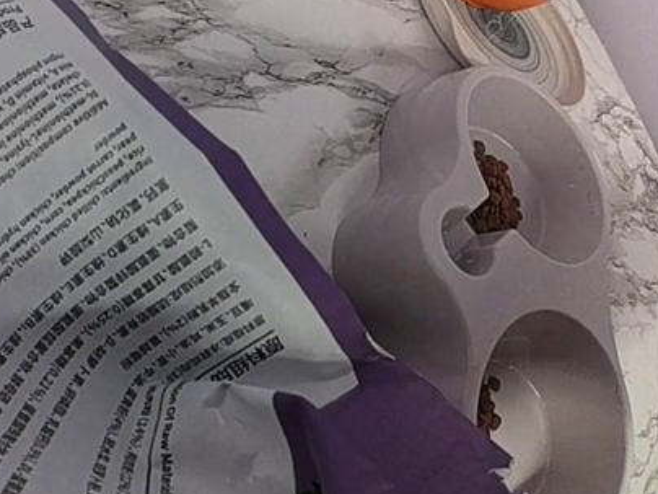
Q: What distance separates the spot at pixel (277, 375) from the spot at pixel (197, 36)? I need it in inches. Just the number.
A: 8.1
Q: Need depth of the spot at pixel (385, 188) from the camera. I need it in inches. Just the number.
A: 11.4
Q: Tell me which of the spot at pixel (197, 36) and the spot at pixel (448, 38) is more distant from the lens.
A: spot at pixel (448, 38)
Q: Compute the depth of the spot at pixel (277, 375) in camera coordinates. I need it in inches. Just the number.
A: 5.3
